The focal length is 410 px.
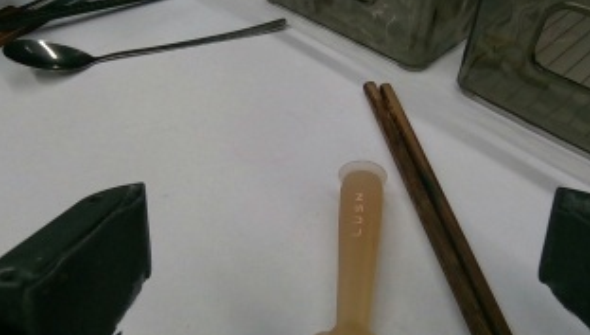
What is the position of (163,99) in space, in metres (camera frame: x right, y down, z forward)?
(-0.078, -0.041, 0.246)

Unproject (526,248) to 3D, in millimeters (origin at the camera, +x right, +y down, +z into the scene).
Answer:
(91, 32, 159)

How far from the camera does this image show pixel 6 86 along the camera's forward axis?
10.71 inches

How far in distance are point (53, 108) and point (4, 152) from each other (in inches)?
1.50

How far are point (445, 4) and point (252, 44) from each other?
0.124 meters

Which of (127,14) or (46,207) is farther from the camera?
(127,14)

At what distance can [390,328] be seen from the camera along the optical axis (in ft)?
0.478

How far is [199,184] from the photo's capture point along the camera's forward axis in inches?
7.79

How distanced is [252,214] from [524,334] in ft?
0.371

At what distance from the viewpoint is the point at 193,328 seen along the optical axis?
151 millimetres

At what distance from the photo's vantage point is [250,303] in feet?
0.510

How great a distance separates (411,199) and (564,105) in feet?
0.268

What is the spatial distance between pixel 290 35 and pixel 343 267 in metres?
0.183

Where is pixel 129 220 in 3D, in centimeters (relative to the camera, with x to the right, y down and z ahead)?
(-3.2, 1.0, 8.1)

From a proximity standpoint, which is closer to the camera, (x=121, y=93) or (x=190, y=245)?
(x=190, y=245)

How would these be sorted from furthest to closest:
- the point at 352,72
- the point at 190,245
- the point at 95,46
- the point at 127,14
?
the point at 127,14, the point at 95,46, the point at 352,72, the point at 190,245

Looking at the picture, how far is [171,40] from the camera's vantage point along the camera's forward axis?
29.1 cm

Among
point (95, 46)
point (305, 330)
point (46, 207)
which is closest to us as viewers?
point (305, 330)

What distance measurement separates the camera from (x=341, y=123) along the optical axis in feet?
0.710

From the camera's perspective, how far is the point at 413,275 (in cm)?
15.8

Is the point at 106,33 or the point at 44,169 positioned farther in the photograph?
the point at 106,33

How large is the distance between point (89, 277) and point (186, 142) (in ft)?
0.506

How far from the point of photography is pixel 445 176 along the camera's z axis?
0.187 m
